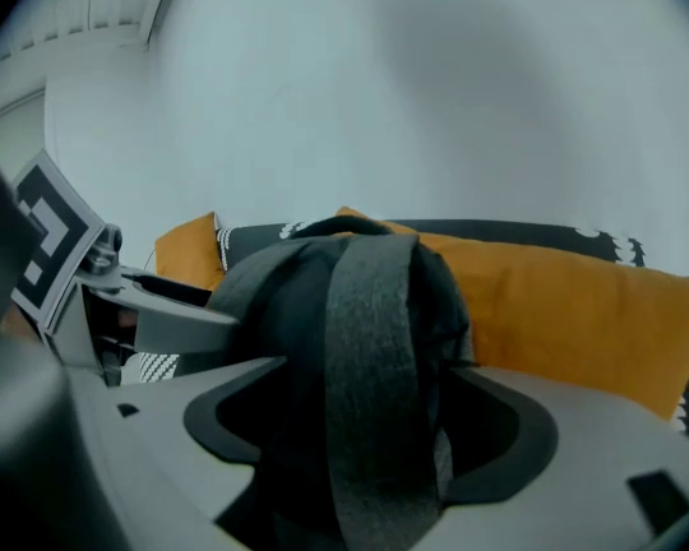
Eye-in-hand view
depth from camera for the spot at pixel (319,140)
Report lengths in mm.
approx. 387 millimetres
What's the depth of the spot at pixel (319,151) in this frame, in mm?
approx. 401 millimetres
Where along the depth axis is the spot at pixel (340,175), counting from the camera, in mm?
approx. 404 millimetres
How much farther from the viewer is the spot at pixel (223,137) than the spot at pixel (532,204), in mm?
approx. 363 millimetres
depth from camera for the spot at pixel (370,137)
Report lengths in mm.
approx. 320 millimetres
